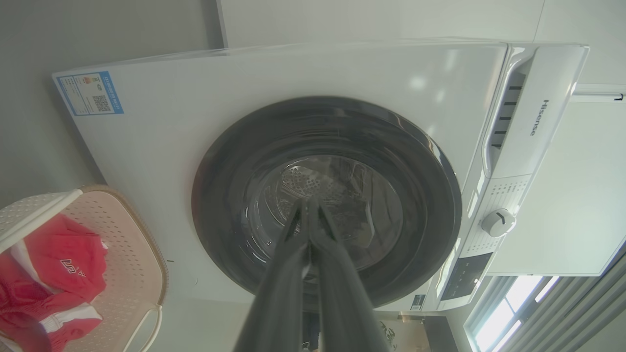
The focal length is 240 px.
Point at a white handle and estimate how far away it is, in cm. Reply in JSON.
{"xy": [157, 308], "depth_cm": 45.8}
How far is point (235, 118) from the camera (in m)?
0.370
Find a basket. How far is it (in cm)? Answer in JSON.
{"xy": [94, 206], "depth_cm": 38.6}
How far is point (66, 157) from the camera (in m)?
0.417
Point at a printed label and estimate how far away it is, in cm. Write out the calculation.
Position in the image: (88, 88)
Endpoints: (87, 73), (92, 114)
Size in pixels = sqrt((92 - 87)^2 + (114 - 73)^2) = 41 px
True size ≈ 6.6 cm
Depth = focal length * true size / size in pixels = 240 * 6.6 / 41 = 38.6 cm
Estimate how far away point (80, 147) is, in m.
0.442
